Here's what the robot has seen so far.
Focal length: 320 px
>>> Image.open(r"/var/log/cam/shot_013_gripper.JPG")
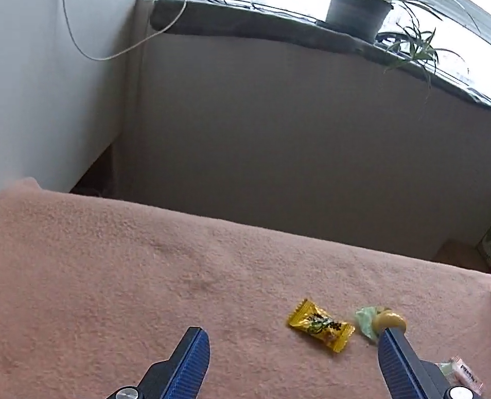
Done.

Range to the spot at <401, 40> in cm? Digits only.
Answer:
98.3
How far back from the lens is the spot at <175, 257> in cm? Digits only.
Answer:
26.2
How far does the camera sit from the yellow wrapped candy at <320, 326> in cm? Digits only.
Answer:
22.1
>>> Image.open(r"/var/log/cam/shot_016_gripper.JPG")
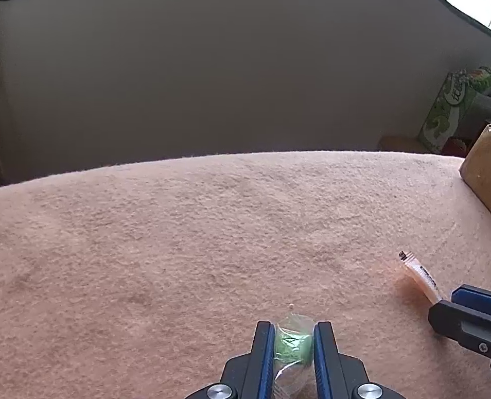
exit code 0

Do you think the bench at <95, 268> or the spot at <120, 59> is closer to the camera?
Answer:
bench at <95, 268>
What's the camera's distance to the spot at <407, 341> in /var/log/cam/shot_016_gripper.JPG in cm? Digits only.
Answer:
13.0
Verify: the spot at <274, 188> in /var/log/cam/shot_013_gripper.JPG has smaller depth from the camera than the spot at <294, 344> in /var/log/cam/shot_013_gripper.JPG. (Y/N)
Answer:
N
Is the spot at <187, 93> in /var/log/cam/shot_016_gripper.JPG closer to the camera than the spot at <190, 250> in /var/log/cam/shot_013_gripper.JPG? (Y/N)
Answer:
N
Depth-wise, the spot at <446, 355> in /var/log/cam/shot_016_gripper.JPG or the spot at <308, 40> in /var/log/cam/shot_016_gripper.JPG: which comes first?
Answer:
spot at <446, 355> in /var/log/cam/shot_016_gripper.JPG
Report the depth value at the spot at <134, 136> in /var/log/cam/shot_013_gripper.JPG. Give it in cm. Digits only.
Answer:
72.0
